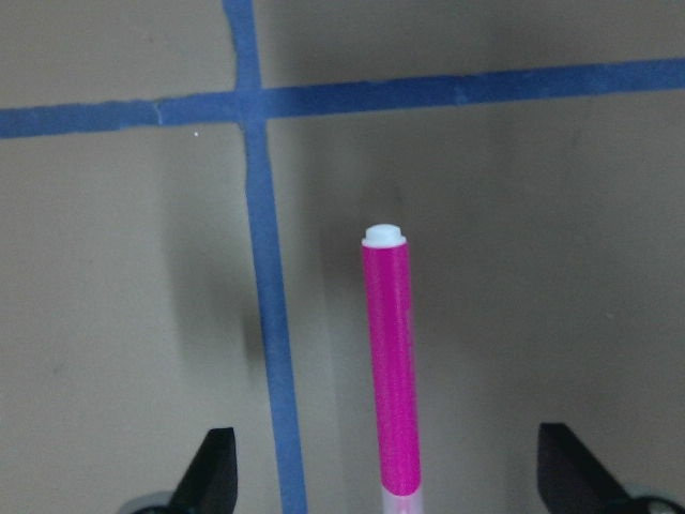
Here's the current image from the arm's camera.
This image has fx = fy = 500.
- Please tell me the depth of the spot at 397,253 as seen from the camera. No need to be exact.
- 0.16 meters from the camera.
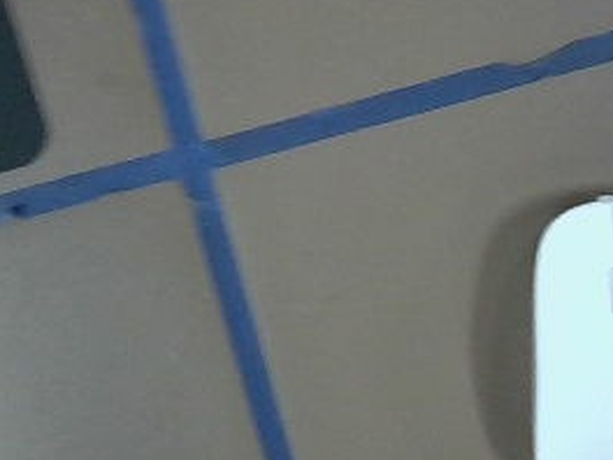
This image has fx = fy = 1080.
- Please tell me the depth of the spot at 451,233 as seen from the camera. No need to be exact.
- 0.37 meters from the camera.
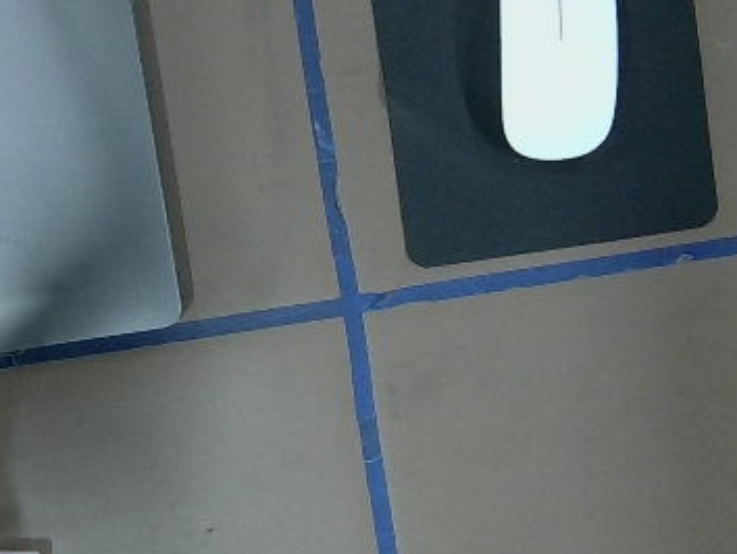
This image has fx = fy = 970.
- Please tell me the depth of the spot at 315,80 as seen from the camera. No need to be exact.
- 0.50 meters from the camera.
